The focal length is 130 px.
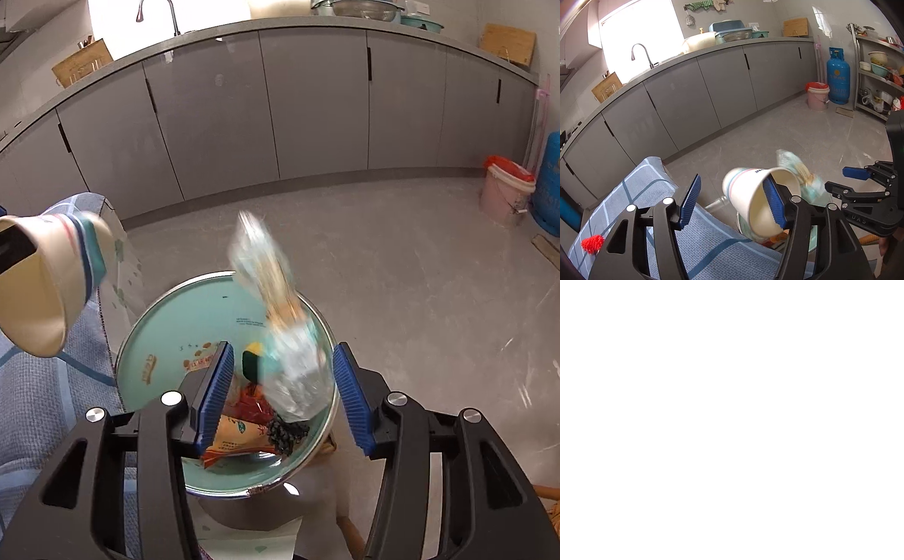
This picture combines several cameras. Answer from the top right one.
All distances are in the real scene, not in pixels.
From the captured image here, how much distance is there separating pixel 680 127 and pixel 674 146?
18.2cm

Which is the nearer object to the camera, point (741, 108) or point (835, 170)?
point (835, 170)

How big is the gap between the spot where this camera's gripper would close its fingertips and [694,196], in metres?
0.05

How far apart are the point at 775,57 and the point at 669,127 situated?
3.834 ft

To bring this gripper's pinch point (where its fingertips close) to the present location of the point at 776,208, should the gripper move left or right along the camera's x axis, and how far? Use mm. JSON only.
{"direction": "right", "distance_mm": 33}

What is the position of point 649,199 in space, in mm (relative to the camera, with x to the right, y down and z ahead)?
(-164, 117, 214)

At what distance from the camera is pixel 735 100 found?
111.7 centimetres

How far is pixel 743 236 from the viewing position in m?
0.18

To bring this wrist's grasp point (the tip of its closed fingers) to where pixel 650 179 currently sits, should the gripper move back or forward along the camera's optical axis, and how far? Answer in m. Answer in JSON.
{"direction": "forward", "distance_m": 0.133}

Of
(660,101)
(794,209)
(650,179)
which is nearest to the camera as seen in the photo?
(794,209)

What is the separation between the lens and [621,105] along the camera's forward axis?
69.2 cm

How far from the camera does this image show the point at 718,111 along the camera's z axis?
3.604ft

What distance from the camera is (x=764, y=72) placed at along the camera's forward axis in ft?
3.63

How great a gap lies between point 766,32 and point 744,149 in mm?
1332

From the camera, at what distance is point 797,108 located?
1.29 meters

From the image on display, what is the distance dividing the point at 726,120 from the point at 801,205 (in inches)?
44.32

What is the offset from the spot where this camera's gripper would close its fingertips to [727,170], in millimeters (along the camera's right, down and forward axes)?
(-23, 161, 767)

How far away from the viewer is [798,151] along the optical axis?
2.738 feet

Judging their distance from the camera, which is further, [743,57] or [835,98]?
[835,98]

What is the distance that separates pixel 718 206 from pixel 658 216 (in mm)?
717

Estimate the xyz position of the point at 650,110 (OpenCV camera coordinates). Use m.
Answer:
(-0.584, -0.229, 0.832)

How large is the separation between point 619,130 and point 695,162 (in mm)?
693

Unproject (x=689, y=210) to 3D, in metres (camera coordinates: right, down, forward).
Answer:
(-0.028, 0.047, 0.080)

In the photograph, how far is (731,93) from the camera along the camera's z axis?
1069mm

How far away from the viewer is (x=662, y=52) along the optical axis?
106.6 cm

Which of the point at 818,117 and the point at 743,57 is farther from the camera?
the point at 818,117

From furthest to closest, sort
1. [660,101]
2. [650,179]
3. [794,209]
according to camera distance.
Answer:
[660,101], [650,179], [794,209]
